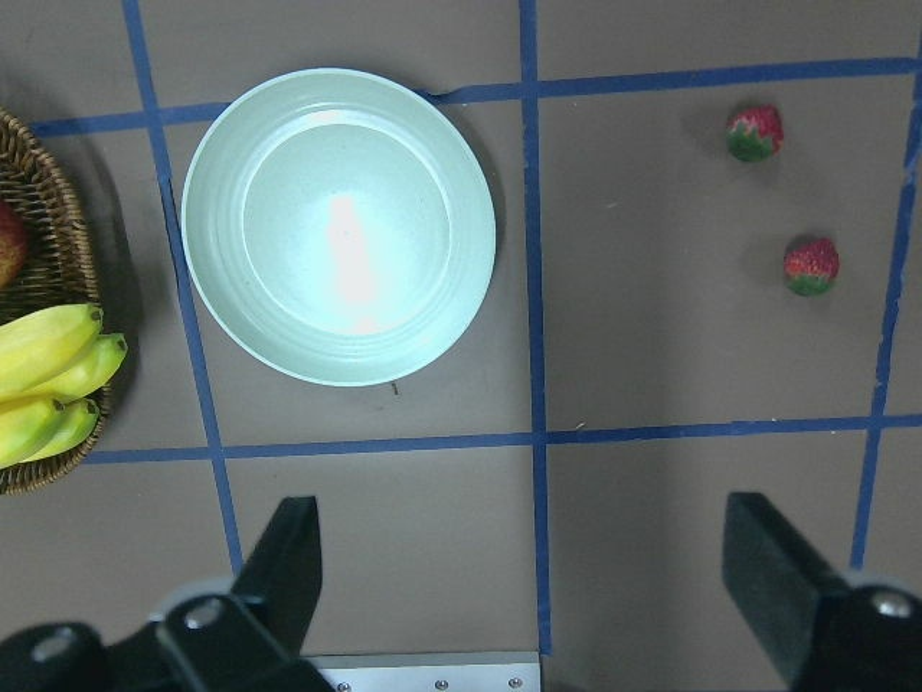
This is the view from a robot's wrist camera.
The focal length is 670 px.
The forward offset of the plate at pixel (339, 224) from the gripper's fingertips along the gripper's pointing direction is 293 millimeters.
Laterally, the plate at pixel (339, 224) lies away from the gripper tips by 105 millimeters left.
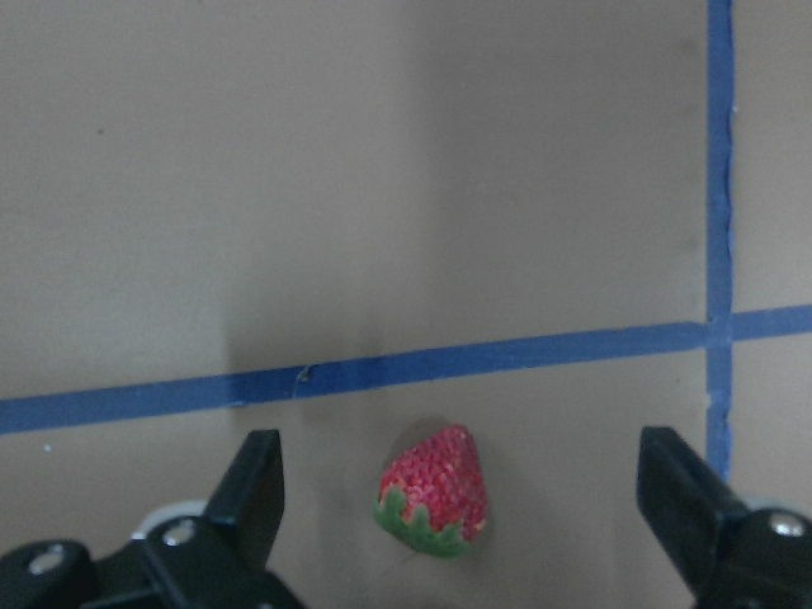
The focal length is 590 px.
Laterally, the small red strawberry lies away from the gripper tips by 7 millimeters left.
